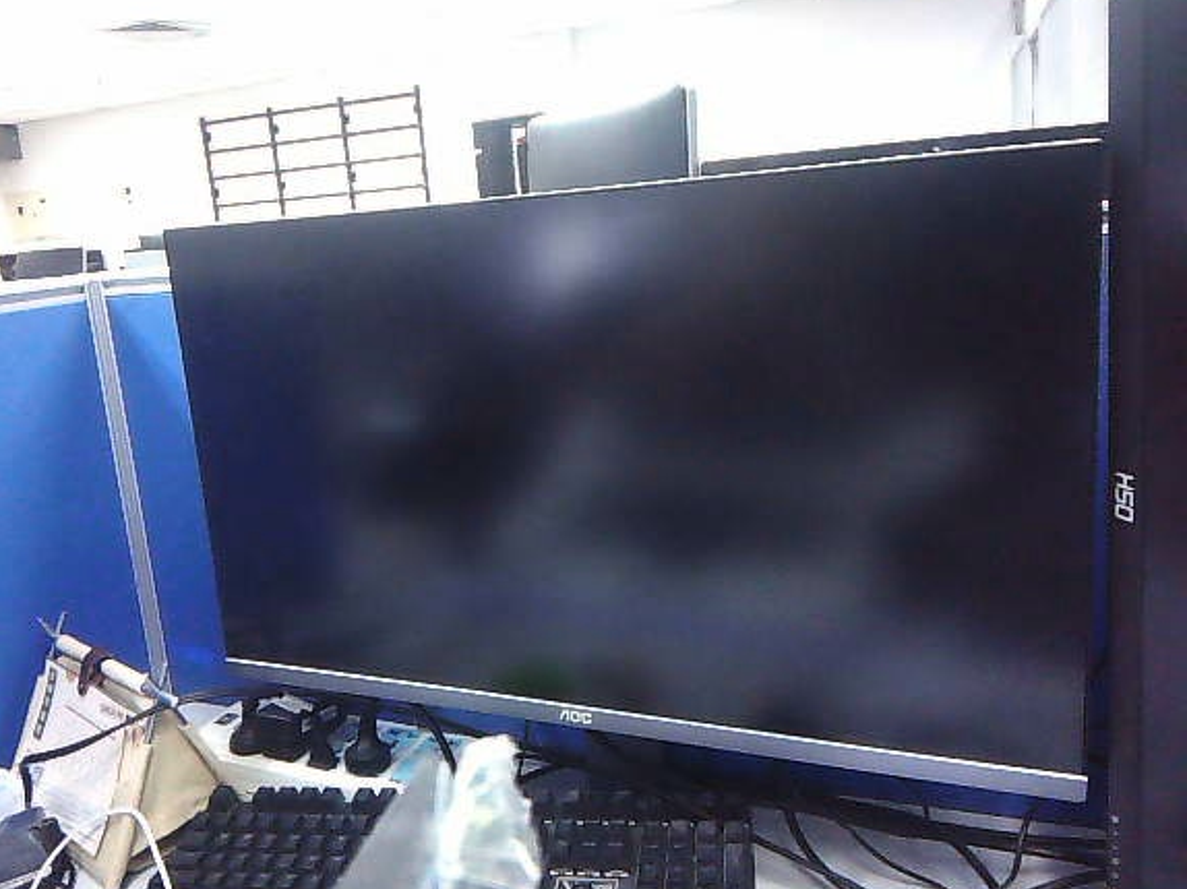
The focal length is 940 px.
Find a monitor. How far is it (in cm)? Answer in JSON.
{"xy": [712, 462], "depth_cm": 58.3}
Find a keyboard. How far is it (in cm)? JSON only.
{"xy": [284, 842], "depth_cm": 70.2}
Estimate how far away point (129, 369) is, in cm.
95.4
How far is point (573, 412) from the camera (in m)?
0.612
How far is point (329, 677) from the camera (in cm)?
73.6
